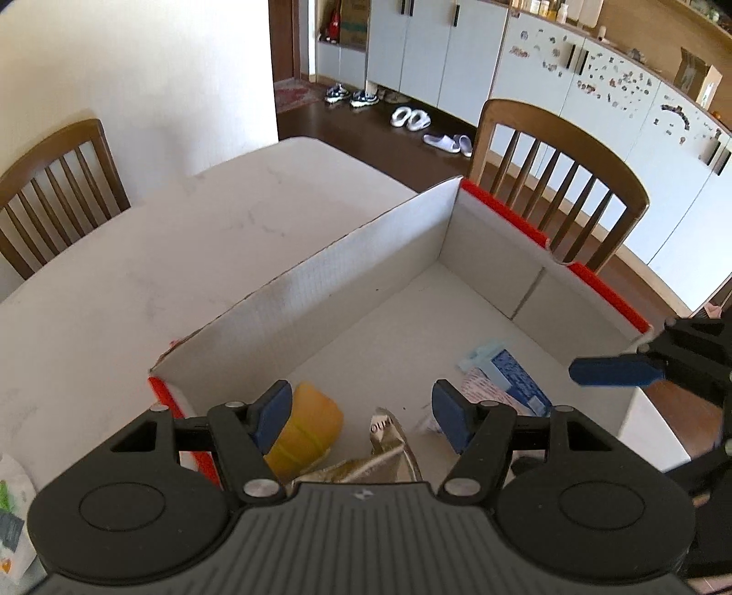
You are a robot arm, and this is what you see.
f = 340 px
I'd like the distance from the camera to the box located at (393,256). Its depth is about 27.6 centimeters.
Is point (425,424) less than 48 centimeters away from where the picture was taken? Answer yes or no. Yes
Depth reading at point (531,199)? It's roughly 77.4 centimeters from the lens.
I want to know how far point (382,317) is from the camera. 31.2 centimeters.
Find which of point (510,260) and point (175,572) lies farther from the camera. Point (510,260), by depth.
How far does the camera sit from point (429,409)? That's 26.6 centimeters.
